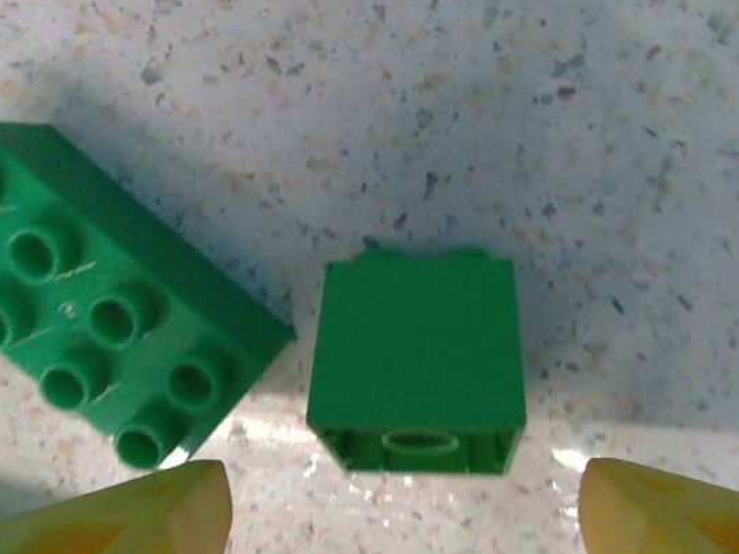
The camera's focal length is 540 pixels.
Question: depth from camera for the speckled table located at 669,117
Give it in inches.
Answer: 3.5in

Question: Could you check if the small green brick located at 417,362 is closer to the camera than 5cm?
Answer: no

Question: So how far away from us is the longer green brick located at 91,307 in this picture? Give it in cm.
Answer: 9.0cm

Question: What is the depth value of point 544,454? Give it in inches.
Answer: 4.2in

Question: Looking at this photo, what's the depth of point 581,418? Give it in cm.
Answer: 10.4cm

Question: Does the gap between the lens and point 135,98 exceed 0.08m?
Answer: yes

